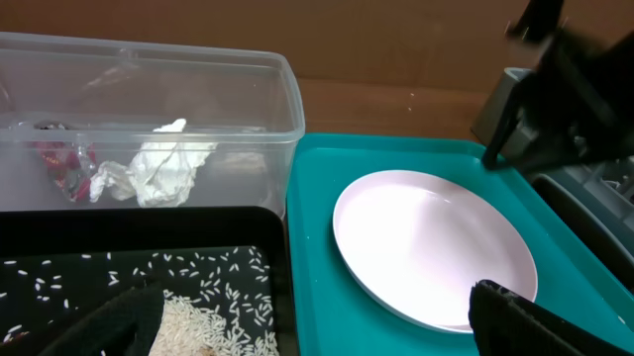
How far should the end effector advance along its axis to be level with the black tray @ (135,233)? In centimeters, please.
About 14.0 centimeters.

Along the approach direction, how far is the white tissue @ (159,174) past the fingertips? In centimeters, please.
About 15.8 centimeters.

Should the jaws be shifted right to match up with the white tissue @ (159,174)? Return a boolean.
False

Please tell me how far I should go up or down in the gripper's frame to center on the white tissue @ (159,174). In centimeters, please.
Down by 3.6 centimeters.

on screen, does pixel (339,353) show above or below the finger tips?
Below.

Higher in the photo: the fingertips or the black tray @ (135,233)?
The black tray @ (135,233).

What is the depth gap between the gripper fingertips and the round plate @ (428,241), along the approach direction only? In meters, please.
About 0.189 meters.

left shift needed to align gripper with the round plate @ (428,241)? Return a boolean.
False

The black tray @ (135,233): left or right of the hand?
Left.

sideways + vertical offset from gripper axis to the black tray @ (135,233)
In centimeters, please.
Left by 14.7 centimeters and down by 8.0 centimeters.

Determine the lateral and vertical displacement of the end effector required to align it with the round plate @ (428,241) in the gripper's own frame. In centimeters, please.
Right by 11.0 centimeters and down by 12.4 centimeters.

